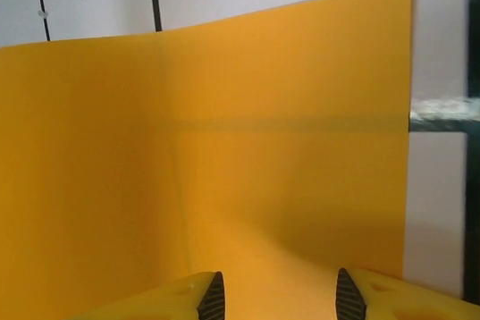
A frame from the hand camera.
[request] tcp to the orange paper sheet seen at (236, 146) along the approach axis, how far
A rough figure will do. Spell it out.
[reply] thirty-two millimetres
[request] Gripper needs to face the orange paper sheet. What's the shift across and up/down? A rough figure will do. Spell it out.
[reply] left fourteen millimetres, up twenty-seven millimetres
